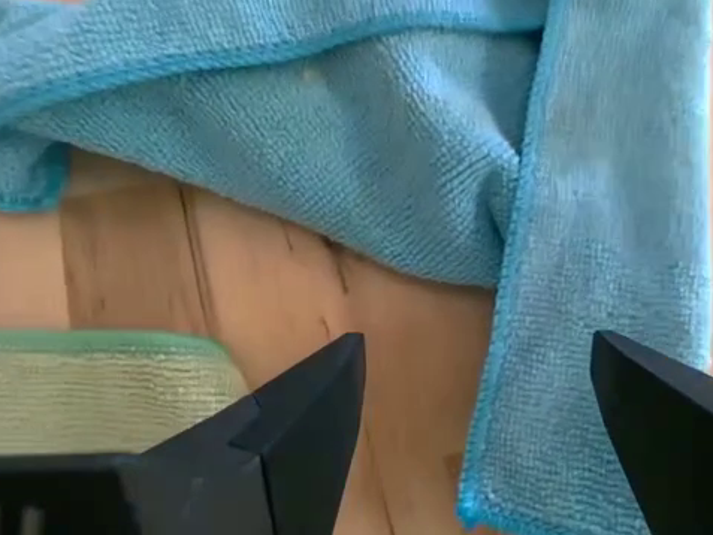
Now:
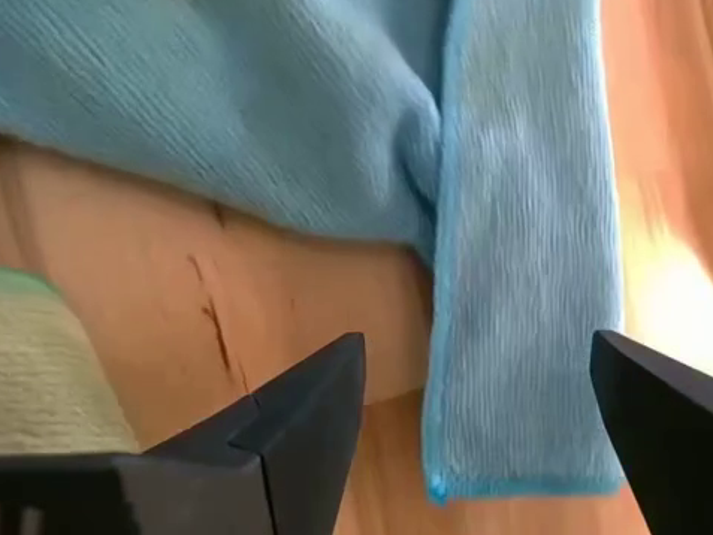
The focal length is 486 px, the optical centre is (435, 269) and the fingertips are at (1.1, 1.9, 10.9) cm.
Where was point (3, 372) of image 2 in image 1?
[191, 415]
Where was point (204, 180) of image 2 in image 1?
[328, 225]
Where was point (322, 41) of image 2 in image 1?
[421, 113]
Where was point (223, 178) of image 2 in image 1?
[342, 224]
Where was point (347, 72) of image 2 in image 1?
[440, 137]
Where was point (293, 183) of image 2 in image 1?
[395, 229]
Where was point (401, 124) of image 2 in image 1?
[486, 178]
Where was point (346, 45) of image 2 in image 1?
[441, 116]
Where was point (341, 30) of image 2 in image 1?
[438, 104]
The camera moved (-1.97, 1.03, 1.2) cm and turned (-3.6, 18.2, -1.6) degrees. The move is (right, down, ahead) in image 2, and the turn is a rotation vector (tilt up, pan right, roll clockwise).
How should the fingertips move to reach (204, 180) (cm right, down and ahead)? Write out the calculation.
Match in image 1: (328, 225)
Lens distortion: small
Without the rotation = (328, 225) rotated by (3.6, -18.2, 1.6) degrees = (148, 180)
Parallax in x = 148 − 204 = -56 px
Pixels from centre = 148 − 435 = -287 px
Depth = (focal length × move right − pixels from centre × move ahead) / parallax = (486 × (-1.97) − (-287) × 1.2) / (-56) = (-957.42 − (-344.4)) / (-56) = -613.02 / (-56) = 10.9 cm
Right of the camera = (x − centre x) × depth / focal length = (204 − 435) × 10.9 / 486 = -5.2 cm
Down from the camera = (y − centre y) × depth / focal length = (180 − 269) × 10.9 / 486 = -2.0 cm
From the fingertips = (right, down, depth) − fingertips = (-5.2, -2.0, 10.9) − (1.1, 1.9, 10.9) = (-6.3, -3.9, 0.0) cm
Between the fingers? no
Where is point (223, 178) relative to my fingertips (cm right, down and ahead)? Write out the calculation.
Match in image 1: (342, 224)
Lens distortion: small
Without the rotation = (342, 224) rotated by (3.6, -18.2, 1.6) degrees = (166, 180)
Parallax in x = 166 − 223 = -57 px
Pixels from centre = 166 − 435 = -269 px
Depth = (focal length × move right − pixels from centre × move ahead) / parallax = (486 × (-1.97) − (-269) × 1.2) / (-57) = (-957.42 − (-322.8)) / (-57) = -634.62 / (-57) = 11.1 cm
Right of the camera = (x − centre x) × depth / focal length = (223 − 435) × 11.1 / 486 = -4.8 cm
Down from the camera = (y − centre y) × depth / focal length = (178 − 269) × 11.1 / 486 = -2.1 cm
From the fingertips = (right, down, depth) − fingertips = (-4.8, -2.1, 11.1) − (1.1, 1.9, 10.9) = (-5.9, -4.0, 0.2) cm
Between the fingers? no
